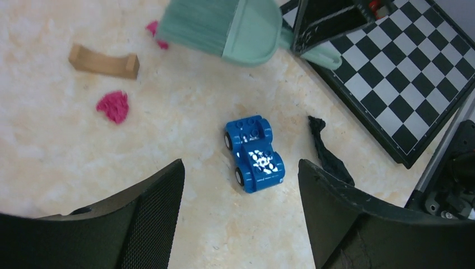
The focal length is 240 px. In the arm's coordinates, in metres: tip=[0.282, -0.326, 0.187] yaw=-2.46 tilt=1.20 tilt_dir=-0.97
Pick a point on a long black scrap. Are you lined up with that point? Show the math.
Long black scrap: at (331, 163)
Where the gripper would land if lowered vertically: (214, 191)
Gap right in the image ~ 0.161 m
Gap up in the image ~ 0.041 m
Image right, in the arm's axes = (cos(yaw), sin(yaw)) = (cos(-2.46), sin(-2.46)) = (-0.777, -0.630)
Image up, in the arm's axes = (-sin(yaw), cos(yaw)) = (0.630, -0.777)
Move = gap right * image right + gap up * image up = 0.161 * (-0.777, -0.630) + 0.041 * (0.630, -0.777) = (-0.099, -0.133) m
Target = tip + move = (0.282, -0.326) + (-0.099, -0.133) = (0.183, -0.459) m
Length of the move = sqrt((-0.099)**2 + (-0.133)**2) = 0.166 m
Lined up (within 0.02 m)? 0.166 >= 0.02, so no
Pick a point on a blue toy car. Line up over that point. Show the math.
Blue toy car: at (255, 152)
Where the gripper would land if lowered vertically: (214, 191)
Gap right in the image ~ 0.044 m
Gap up in the image ~ 0.044 m
Image right, in the arm's axes = (cos(yaw), sin(yaw)) = (cos(-2.46), sin(-2.46)) = (-0.777, -0.630)
Image up, in the arm's axes = (-sin(yaw), cos(yaw)) = (0.630, -0.777)
Move = gap right * image right + gap up * image up = 0.044 * (-0.777, -0.630) + 0.044 * (0.630, -0.777) = (-0.006, -0.062) m
Target = tip + move = (0.282, -0.326) + (-0.006, -0.062) = (0.276, -0.388) m
Length of the move = sqrt((-0.006)**2 + (-0.062)**2) = 0.062 m
Lined up already (within 0.02 m)? 0.062 >= 0.02, so no
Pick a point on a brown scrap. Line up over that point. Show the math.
Brown scrap: at (103, 60)
Where the gripper would land if lowered vertically: (214, 191)
Gap right in the image ~ -0.153 m
Gap up in the image ~ 0.161 m
Image right, in the arm's axes = (cos(yaw), sin(yaw)) = (cos(-2.46), sin(-2.46)) = (-0.777, -0.630)
Image up, in the arm's axes = (-sin(yaw), cos(yaw)) = (0.630, -0.777)
Move = gap right * image right + gap up * image up = -0.153 * (-0.777, -0.630) + 0.161 * (0.630, -0.777) = (0.220, -0.029) m
Target = tip + move = (0.282, -0.326) + (0.220, -0.029) = (0.502, -0.355) m
Length of the move = sqrt(0.220**2 + (-0.029)**2) = 0.222 m
Lined up already (within 0.02 m)? 0.222 >= 0.02, so no
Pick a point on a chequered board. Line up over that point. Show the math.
Chequered board: at (392, 73)
Where the gripper would land if lowered vertically: (214, 191)
Gap right in the image ~ 0.283 m
Gap up in the image ~ 0.195 m
Image right, in the arm's axes = (cos(yaw), sin(yaw)) = (cos(-2.46), sin(-2.46)) = (-0.777, -0.630)
Image up, in the arm's axes = (-sin(yaw), cos(yaw)) = (0.630, -0.777)
Move = gap right * image right + gap up * image up = 0.283 * (-0.777, -0.630) + 0.195 * (0.630, -0.777) = (-0.097, -0.330) m
Target = tip + move = (0.282, -0.326) + (-0.097, -0.330) = (0.185, -0.656) m
Length of the move = sqrt((-0.097)**2 + (-0.330)**2) = 0.344 m
Lined up already (within 0.02 m)? 0.344 >= 0.02, so no
